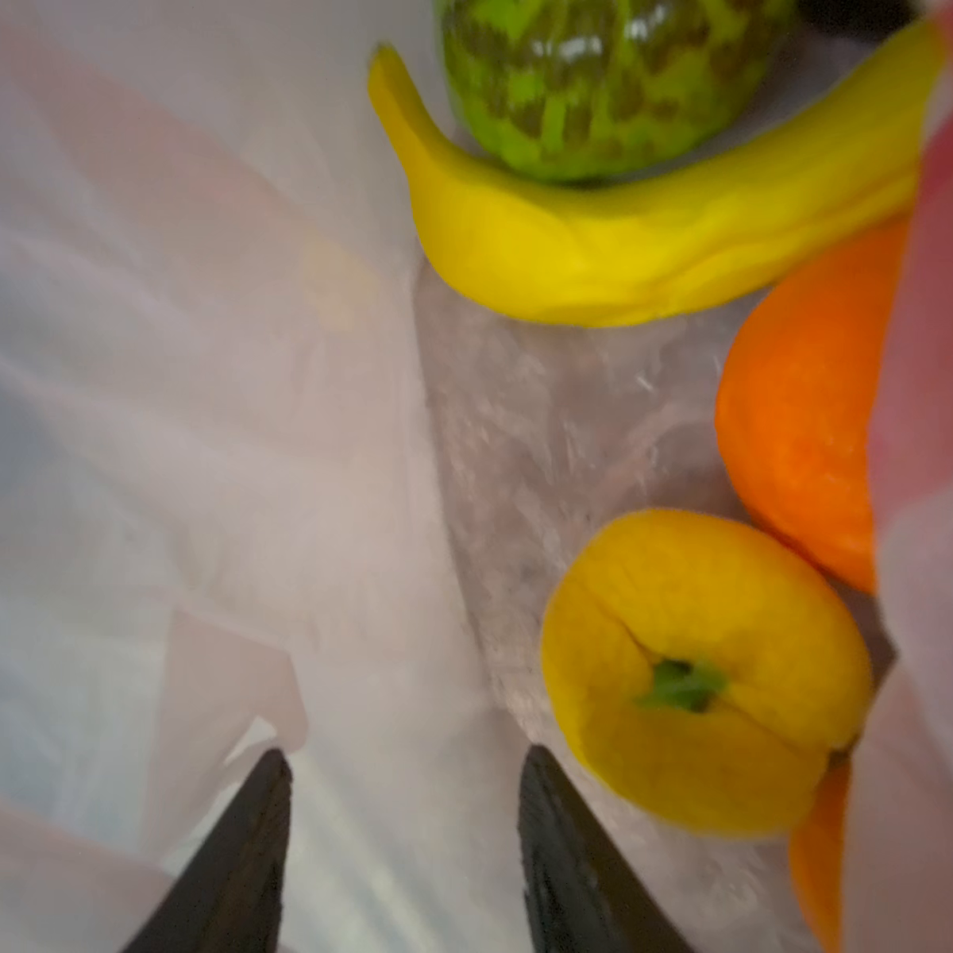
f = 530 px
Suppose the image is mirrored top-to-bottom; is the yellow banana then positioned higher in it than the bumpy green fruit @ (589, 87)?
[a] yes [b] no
[a] yes
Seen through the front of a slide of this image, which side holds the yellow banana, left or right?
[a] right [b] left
[a] right
